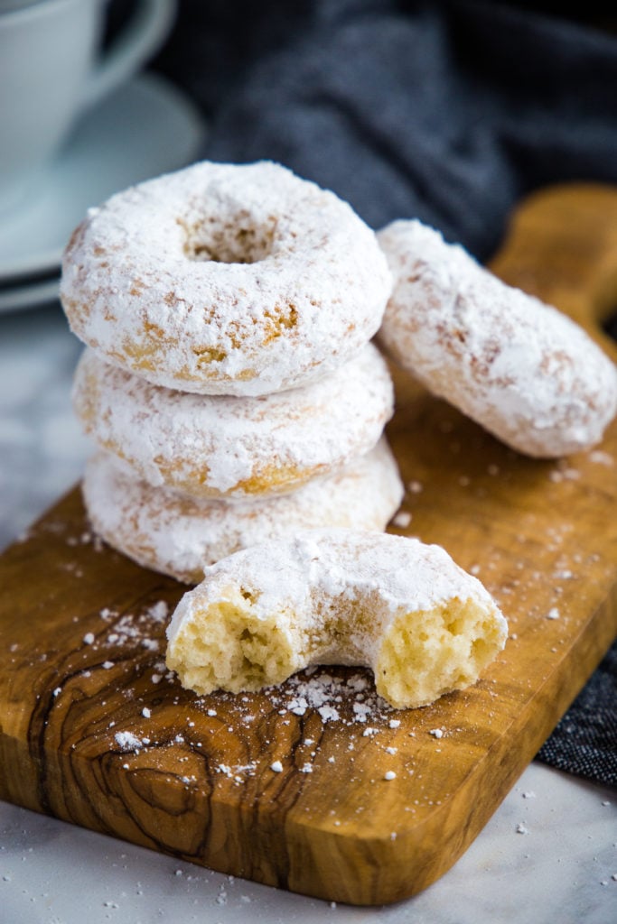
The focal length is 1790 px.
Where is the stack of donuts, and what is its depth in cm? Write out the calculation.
Location: (228, 364)
Edges: (220, 165), (235, 549)
Apparent size = sqrt((235 - 220)^2 + (549 - 165)^2) = 384 px
True size: about 9.5 cm
Distance from the camera = focal length * true size / apparent size = 1790 * 9.5 / 384 = 44.3 cm
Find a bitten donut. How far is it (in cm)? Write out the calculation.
Location: (336, 615)
Edges: (172, 618), (500, 615)
Apparent size = sqrt((500 - 172)^2 + (618 - 615)^2) = 328 px
True size: about 7.7 cm
Distance from the camera = focal length * true size / apparent size = 1790 * 7.7 / 328 = 42.0 cm
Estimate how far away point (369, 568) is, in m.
0.424
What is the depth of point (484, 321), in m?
0.468
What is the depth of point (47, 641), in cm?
44.6
